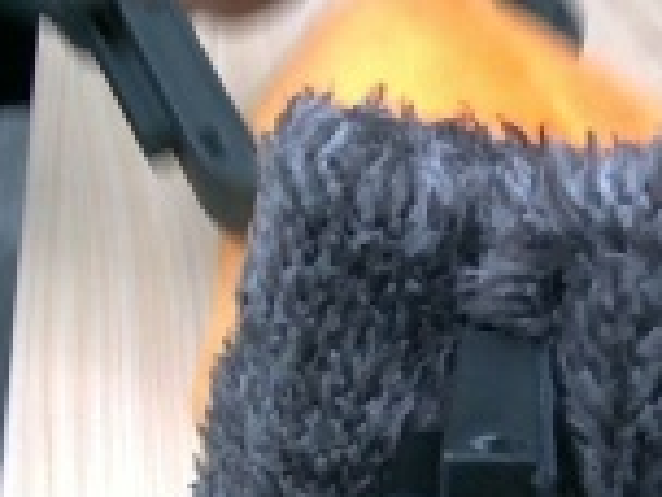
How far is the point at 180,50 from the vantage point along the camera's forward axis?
0.16 metres

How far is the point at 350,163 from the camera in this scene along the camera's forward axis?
88 millimetres

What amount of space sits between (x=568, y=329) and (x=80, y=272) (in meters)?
0.27

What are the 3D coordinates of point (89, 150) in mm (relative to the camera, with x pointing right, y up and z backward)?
(-90, 37, -391)

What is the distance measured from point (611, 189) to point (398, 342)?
0.080ft

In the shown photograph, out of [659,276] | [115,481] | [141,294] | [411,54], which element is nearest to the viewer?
[659,276]

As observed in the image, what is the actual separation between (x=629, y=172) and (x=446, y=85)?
4.5cm

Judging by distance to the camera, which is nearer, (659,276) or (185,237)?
(659,276)

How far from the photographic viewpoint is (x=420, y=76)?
127 mm

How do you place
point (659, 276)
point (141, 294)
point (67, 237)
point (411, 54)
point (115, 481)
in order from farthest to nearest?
point (67, 237) > point (141, 294) > point (115, 481) > point (411, 54) > point (659, 276)

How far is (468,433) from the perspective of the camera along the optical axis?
0.234 feet

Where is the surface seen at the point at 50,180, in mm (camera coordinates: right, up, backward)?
(-101, 24, -377)

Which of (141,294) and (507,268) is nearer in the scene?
(507,268)

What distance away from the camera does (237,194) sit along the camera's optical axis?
149mm

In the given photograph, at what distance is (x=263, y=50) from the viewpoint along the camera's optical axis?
0.43 meters

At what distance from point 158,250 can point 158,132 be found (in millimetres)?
184

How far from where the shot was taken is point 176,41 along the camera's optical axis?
0.519ft

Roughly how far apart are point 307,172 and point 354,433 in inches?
0.98

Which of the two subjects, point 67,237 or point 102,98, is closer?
point 67,237

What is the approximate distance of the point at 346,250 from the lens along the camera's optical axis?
0.09 m

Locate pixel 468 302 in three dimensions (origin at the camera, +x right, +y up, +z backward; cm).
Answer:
(1.3, -0.5, -8.8)

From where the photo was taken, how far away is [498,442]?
0.07 m

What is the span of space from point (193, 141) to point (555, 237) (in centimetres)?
7.9
